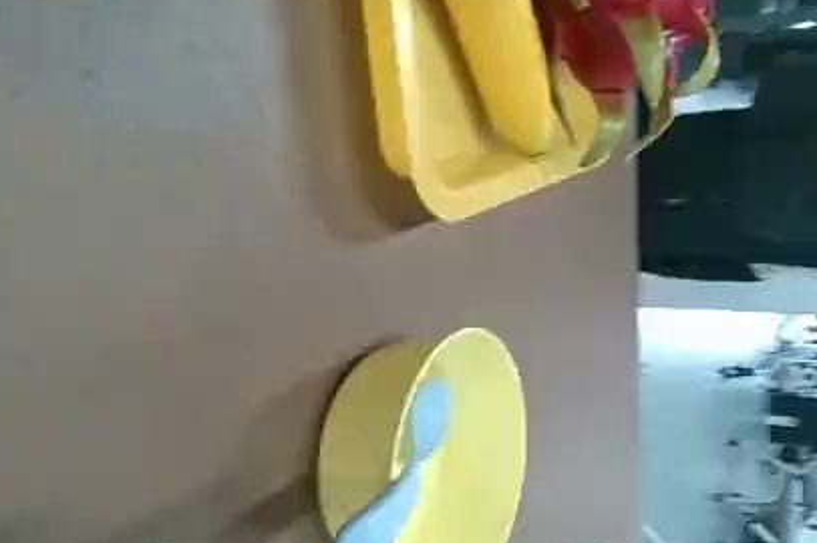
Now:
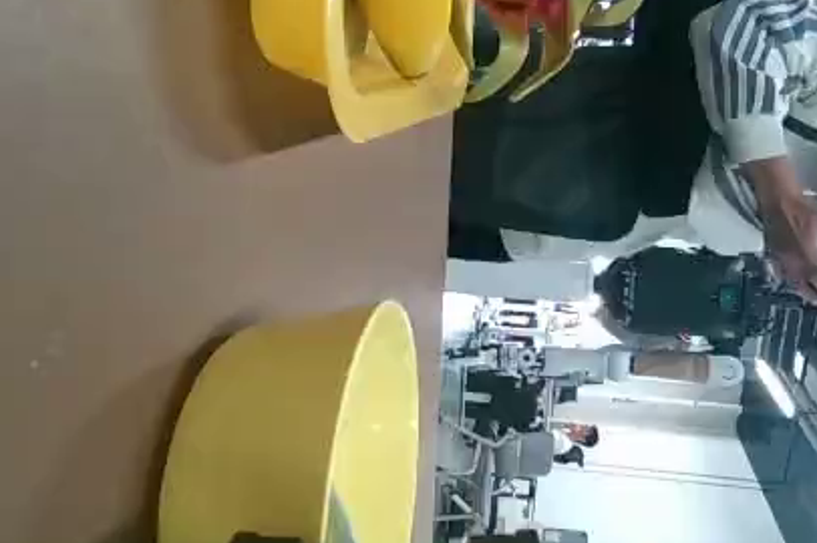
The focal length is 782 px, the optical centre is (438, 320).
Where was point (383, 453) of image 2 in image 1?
[496, 441]
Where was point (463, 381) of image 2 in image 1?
[766, 403]
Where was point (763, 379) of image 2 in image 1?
out of view
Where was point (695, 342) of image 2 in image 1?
out of view
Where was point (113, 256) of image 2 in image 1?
[279, 312]
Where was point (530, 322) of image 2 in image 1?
out of view
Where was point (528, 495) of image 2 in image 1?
out of view
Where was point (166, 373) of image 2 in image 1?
[321, 379]
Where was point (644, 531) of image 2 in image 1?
out of view
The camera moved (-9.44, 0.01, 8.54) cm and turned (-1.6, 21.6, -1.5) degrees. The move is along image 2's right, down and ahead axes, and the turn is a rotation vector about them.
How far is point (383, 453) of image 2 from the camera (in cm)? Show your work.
In image 1: (496, 441)
Lens distortion: small
With the camera's turn undone = (496, 441) rotated by (1.6, -21.6, 1.5) degrees = (191, 421)
Disparity in x = 191 - 383 = -192 px
Pixels from centre = 191 - 438 = -247 px
Depth = (focal length · move right - pixels from centre · move ahead) / disparity = (782 · (-9.44) - (-247) · 8.54) / (-192) = (-7382.08 - (-2109.38)) / (-192) = -5272.7 / (-192) = 27.5 cm
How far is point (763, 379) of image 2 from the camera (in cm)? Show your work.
In image 1: out of view, so can't triangulate
Estimated depth ≈ 660.1 cm
